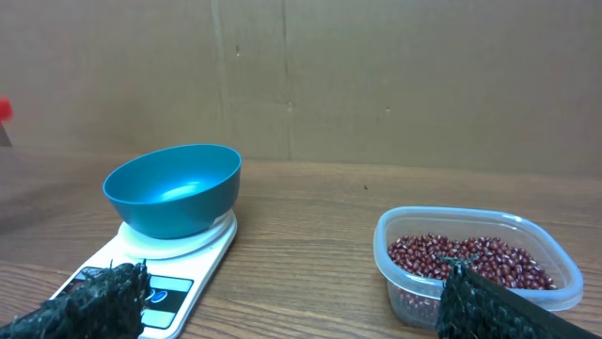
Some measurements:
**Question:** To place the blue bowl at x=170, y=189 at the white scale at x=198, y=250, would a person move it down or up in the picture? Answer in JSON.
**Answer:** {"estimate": "down"}

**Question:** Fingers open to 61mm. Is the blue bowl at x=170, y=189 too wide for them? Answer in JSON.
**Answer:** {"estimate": true}

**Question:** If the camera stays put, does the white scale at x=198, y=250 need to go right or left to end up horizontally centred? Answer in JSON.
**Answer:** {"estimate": "right"}

